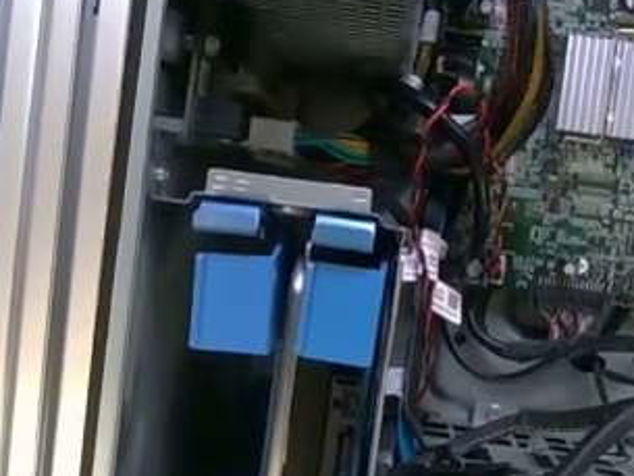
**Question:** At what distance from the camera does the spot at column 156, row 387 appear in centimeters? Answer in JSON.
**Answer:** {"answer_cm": 26.4}

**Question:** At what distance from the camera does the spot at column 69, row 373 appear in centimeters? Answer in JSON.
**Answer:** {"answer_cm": 38.5}

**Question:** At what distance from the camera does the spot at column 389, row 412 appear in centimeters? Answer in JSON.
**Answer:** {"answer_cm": 26.9}

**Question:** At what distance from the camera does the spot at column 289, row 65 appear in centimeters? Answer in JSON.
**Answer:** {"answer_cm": 33.9}

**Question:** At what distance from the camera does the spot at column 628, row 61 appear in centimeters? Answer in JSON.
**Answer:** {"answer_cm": 33.8}

